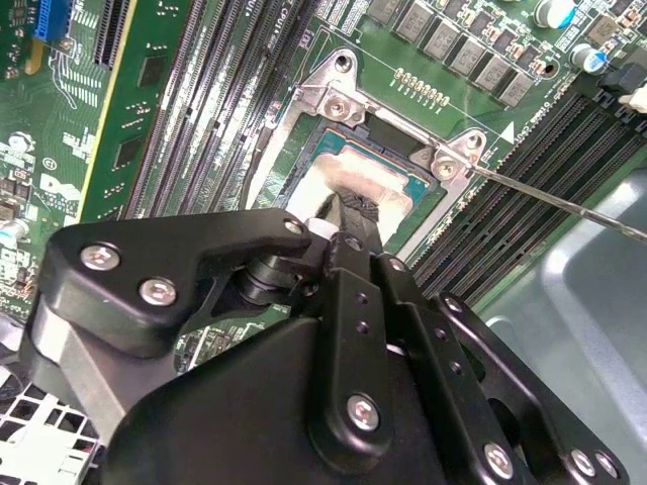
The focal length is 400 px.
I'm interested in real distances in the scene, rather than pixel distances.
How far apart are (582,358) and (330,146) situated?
0.396 feet

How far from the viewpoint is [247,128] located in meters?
0.14

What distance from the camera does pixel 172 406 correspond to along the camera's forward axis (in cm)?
5.5

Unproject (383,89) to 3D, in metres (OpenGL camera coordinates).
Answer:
(0.021, 0.052, -0.138)

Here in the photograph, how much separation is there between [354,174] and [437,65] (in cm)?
4.6

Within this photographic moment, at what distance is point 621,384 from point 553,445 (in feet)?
0.23

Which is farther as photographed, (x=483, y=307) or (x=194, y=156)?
(x=483, y=307)

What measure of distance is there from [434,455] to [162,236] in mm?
66

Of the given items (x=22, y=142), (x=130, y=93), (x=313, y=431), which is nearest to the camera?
(x=313, y=431)

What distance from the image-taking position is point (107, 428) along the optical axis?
0.195 ft

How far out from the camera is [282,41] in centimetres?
12.9

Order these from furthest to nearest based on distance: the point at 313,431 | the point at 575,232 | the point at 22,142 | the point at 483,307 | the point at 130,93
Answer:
1. the point at 483,307
2. the point at 575,232
3. the point at 22,142
4. the point at 130,93
5. the point at 313,431

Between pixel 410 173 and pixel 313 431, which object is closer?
pixel 313 431

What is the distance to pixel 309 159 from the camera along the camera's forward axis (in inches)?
5.82

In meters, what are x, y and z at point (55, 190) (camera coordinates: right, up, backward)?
(-0.109, 0.021, -0.163)

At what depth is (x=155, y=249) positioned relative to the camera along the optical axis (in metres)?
0.08

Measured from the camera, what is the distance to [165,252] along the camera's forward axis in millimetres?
77

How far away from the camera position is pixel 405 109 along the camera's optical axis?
0.465ft

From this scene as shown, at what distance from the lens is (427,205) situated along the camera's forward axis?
0.16 m

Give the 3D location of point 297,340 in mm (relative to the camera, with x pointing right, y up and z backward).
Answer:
(-5, -20, -79)

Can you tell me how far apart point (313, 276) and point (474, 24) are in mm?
94

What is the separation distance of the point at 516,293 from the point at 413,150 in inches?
3.48

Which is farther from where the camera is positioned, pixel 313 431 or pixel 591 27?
pixel 591 27
